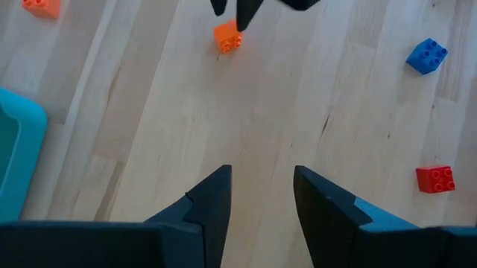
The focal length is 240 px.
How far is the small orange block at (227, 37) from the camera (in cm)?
30.7
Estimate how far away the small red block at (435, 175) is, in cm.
31.4
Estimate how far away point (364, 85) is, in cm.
33.4
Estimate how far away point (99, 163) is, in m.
0.314
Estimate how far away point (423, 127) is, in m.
0.333
